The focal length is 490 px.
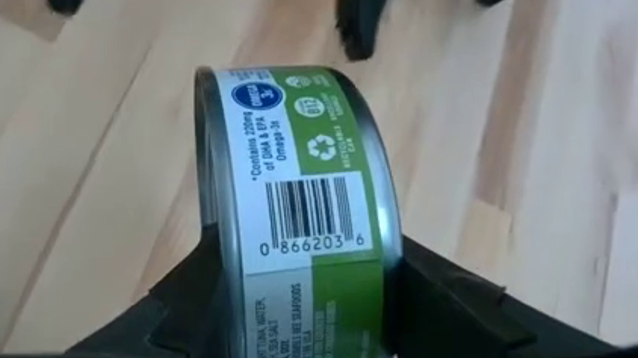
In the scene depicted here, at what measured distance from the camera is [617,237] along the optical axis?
1.264 feet

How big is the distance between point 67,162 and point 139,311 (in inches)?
7.49

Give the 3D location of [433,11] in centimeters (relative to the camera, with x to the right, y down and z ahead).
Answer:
(7.8, -11.6, 34.6)

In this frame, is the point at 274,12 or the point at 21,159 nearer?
the point at 21,159

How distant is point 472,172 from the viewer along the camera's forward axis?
13.22 inches

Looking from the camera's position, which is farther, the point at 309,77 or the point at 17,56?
the point at 17,56

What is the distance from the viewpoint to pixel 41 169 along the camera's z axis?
22.1cm

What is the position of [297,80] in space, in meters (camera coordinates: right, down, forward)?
(-0.005, -0.021, 0.104)

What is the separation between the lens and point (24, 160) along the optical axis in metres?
0.219

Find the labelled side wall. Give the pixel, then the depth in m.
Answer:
(313, 271), 0.086 m

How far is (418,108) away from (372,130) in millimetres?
237

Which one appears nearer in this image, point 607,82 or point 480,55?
point 480,55

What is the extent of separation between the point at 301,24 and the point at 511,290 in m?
0.217

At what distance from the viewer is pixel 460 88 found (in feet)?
1.131

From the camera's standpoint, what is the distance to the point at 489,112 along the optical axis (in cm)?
35.2

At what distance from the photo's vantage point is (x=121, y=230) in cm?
23.3

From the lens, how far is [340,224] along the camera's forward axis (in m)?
0.088

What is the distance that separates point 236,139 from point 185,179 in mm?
171
